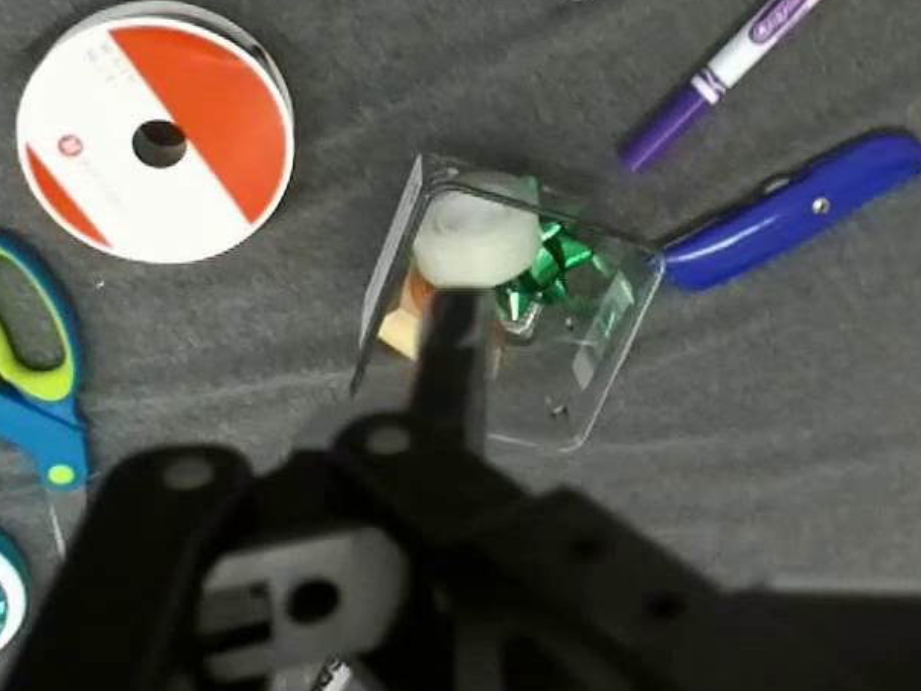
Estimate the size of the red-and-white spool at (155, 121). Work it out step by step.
Physical span ≈ 10.3 cm
Edge pixels: (155, 2), (155, 261)
Apparent span = 261 − 2 = 259 px
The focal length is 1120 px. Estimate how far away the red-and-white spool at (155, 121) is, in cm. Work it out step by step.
Distance from the camera = focal length × physical span / apparent span = 1120 × 10.3 / 259 = 44.5 cm
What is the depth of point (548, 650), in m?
0.09
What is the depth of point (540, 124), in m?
0.49
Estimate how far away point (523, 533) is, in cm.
9.3
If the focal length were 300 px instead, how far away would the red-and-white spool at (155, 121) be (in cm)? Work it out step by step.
Distance from the camera = focal length × physical span / apparent span = 300 × 10.3 / 259 = 11.9 cm
